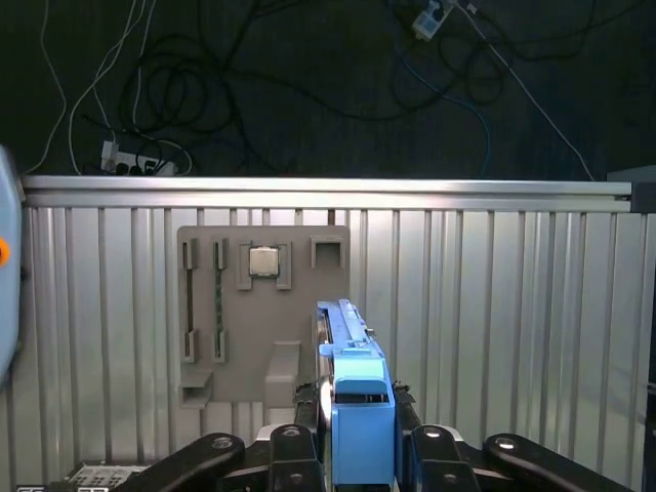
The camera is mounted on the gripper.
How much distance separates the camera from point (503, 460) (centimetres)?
10.3

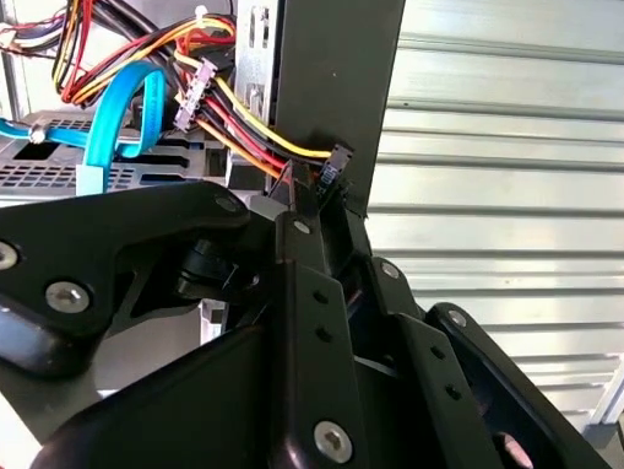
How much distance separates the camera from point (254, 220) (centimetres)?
12.1

